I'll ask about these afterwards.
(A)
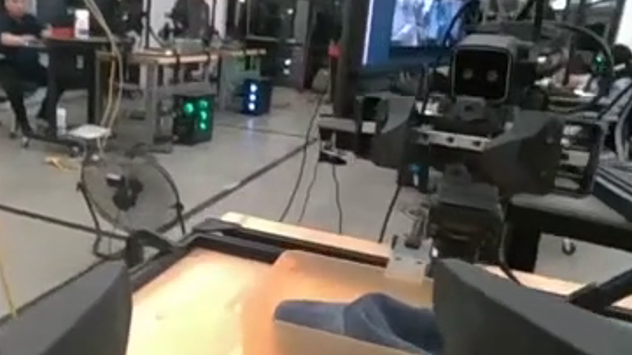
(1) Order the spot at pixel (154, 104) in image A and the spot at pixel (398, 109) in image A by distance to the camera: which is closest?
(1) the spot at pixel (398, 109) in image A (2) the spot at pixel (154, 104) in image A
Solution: (1)
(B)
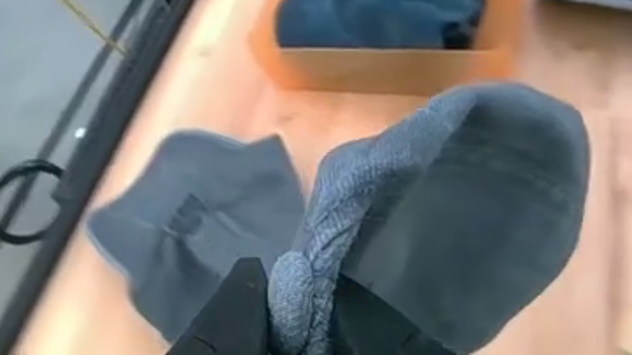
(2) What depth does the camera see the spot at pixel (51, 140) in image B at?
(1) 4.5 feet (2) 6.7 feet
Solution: (2)
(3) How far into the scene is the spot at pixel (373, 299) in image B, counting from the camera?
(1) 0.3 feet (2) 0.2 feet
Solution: (1)
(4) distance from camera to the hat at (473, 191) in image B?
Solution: 0.5 feet.
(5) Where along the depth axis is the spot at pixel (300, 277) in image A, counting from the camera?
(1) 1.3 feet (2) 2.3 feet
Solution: (2)
